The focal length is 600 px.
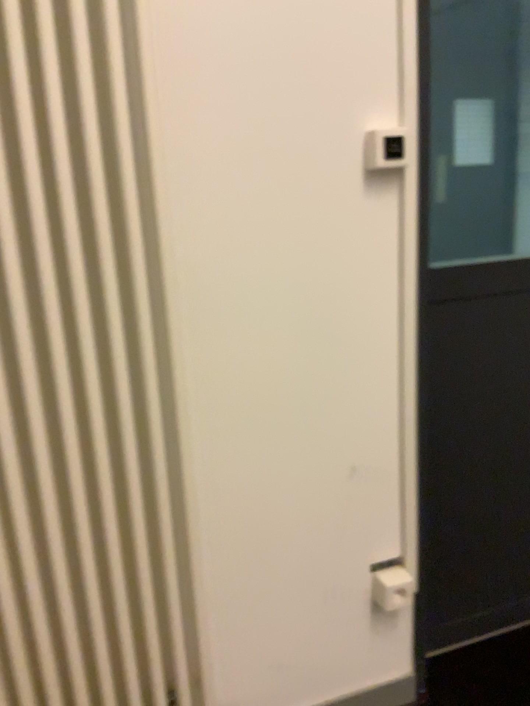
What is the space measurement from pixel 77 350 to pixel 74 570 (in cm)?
41

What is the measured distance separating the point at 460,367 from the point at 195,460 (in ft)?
2.31

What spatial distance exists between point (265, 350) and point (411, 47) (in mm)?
634

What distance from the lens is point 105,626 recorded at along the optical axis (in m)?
1.08

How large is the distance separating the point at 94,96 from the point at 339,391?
71cm

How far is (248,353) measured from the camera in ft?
3.80

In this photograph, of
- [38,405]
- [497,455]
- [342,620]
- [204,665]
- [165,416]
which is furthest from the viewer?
[497,455]

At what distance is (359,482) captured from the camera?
1.30 m

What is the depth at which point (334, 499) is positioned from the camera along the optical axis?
4.24 feet

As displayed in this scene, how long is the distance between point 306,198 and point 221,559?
2.44ft

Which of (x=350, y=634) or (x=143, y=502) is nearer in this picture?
(x=143, y=502)

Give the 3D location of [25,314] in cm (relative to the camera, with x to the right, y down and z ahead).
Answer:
(-38, -5, 96)

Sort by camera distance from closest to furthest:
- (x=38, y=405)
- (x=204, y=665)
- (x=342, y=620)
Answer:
(x=38, y=405) < (x=204, y=665) < (x=342, y=620)

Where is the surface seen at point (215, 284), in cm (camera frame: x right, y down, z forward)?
(-9, -11, 111)

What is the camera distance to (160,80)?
100 cm

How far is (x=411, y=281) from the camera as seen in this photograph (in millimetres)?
1266

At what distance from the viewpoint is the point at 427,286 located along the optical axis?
1.33m

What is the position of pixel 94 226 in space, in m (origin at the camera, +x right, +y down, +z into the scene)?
(-0.28, -0.20, 0.98)

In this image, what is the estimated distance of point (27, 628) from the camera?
3.54ft

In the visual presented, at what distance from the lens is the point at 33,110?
90 centimetres

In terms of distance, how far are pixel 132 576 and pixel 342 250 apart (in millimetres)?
731

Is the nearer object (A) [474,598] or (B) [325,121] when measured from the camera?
(B) [325,121]

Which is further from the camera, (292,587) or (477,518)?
(477,518)
